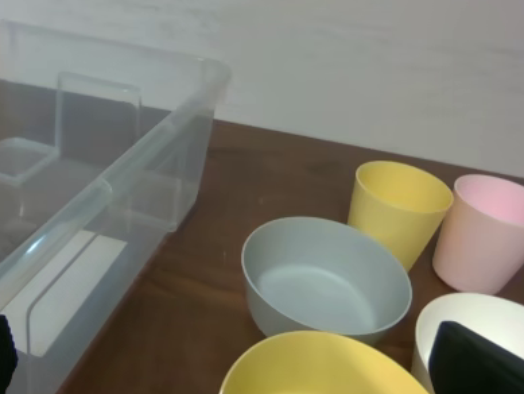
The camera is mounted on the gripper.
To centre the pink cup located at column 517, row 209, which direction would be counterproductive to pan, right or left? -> Left.
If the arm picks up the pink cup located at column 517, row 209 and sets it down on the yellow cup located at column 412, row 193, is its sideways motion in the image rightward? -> No.
